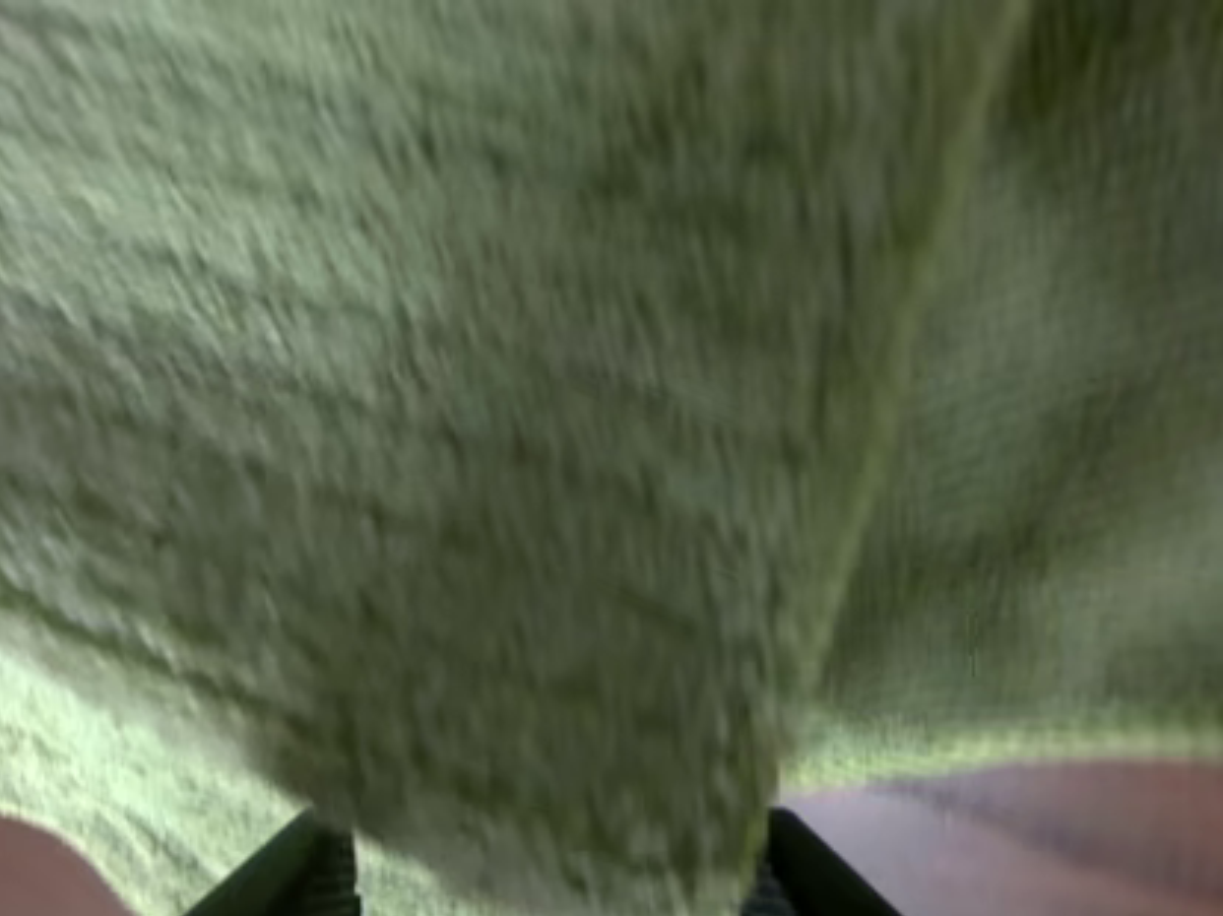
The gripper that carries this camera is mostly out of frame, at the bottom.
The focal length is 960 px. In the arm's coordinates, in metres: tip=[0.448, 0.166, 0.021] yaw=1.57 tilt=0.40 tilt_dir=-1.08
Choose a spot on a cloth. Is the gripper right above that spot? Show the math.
Cloth: at (506, 426)
Where the gripper would land: (572, 803)
Gap right in the picture ≈ -0.012 m
Gap up in the picture ≈ 0.037 m
Picture right, in the arm's axes = (cos(yaw), sin(yaw)) = (cos(1.57), sin(1.57)) = (0.001, 1.000)
Picture up, in the arm's axes = (-sin(yaw), cos(yaw)) = (-1.000, 0.001)
Move = gap right * picture right + gap up * picture up = -0.012 * (0.001, 1.000) + 0.037 * (-1.000, 0.001) = (-0.037, -0.012) m
Goal = tip + move = (0.448, 0.166) + (-0.037, -0.012) = (0.411, 0.154) m
Length of the move = sqrt((-0.037)^2 + (-0.012)^2) = 0.039 m
Lined up (within 0.02 m)? 0.039 >= 0.02, so no
